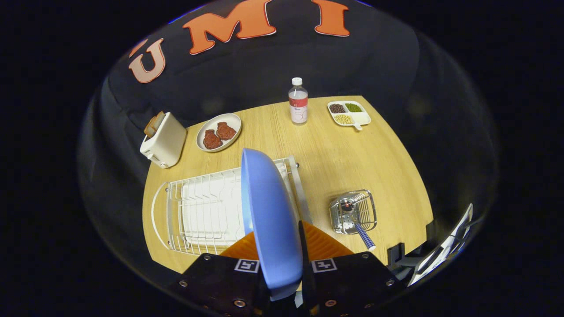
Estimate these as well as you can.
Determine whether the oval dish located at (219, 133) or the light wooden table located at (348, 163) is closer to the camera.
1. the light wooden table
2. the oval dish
1. the light wooden table
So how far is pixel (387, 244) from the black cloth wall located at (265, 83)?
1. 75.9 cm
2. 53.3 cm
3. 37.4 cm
1. 75.9 cm
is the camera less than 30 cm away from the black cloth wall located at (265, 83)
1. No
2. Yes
1. No
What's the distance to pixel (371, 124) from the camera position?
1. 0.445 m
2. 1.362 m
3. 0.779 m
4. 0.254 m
1. 0.445 m
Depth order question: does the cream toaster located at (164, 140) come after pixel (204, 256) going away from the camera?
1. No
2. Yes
2. Yes
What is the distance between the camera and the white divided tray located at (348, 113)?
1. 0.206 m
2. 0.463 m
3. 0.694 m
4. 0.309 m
2. 0.463 m
